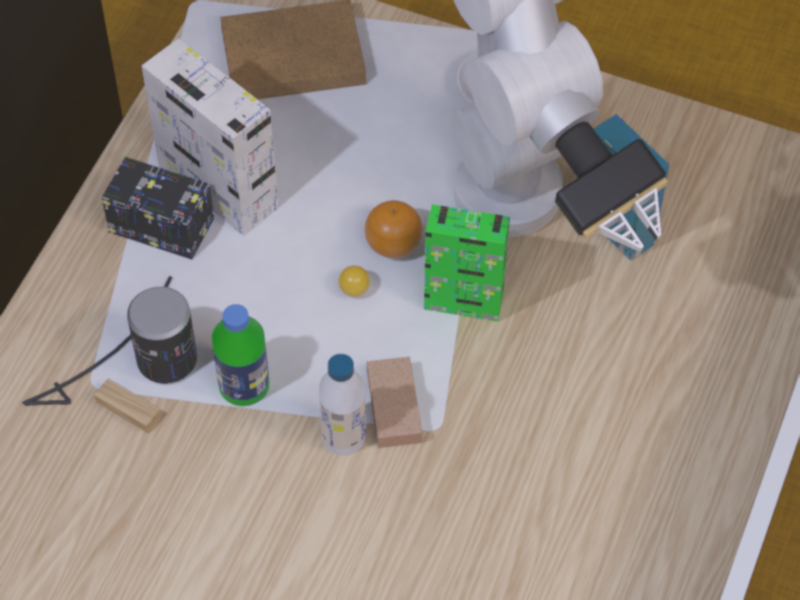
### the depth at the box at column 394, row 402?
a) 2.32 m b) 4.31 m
a)

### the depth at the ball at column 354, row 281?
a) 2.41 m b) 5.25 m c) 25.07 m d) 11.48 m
a)

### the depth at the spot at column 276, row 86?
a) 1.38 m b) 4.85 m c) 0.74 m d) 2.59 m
d)

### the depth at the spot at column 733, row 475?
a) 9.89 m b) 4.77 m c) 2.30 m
c)

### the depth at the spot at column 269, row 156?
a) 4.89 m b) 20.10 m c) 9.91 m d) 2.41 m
d)

